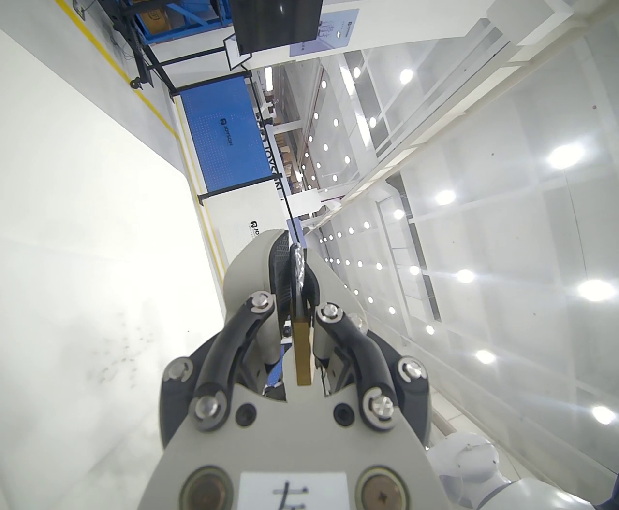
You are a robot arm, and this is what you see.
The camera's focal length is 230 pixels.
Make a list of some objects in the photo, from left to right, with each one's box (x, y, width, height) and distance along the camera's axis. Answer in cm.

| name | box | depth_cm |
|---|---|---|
| blue partition panel | [180, 76, 91, 116] | 306.1 |
| black monitor | [230, 0, 93, 55] | 191.0 |
| ceiling light | [399, 69, 14, 16] | 395.0 |
| ceiling light | [435, 190, 21, 16] | 420.5 |
| ceiling light | [456, 269, 18, 14] | 415.8 |
| ceiling light | [475, 350, 21, 14] | 409.4 |

